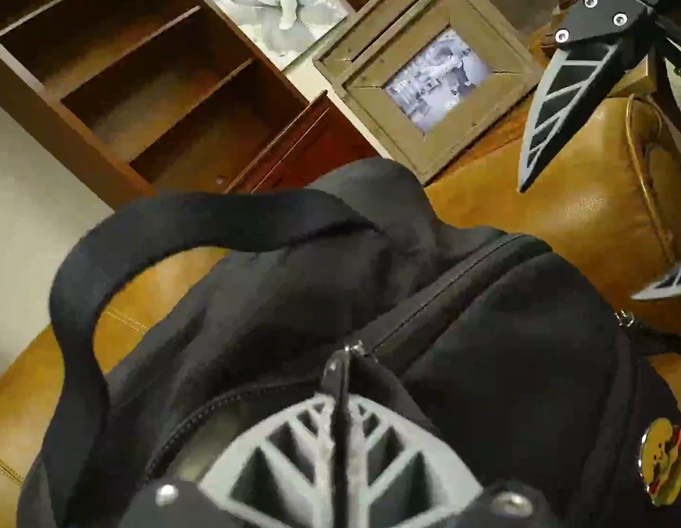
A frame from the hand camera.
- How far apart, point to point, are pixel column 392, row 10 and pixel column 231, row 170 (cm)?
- The real-world distance between pixel column 392, row 10 and pixel column 231, row 170 is approximately 130.2 cm.
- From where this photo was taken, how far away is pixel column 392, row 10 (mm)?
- Seen from the camera, pixel column 392, row 10 lies at a depth of 999 mm.
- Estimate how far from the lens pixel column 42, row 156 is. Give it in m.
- The distance between the lens and pixel column 42, row 156 is 1.696 m.
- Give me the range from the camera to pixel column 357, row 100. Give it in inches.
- Relative to the camera, pixel column 357, row 100 sits at a depth of 33.6 in.
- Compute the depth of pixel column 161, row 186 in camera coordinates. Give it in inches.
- Pixel column 161, row 186 sits 75.2 in from the camera.
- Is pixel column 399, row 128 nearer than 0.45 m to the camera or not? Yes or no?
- No
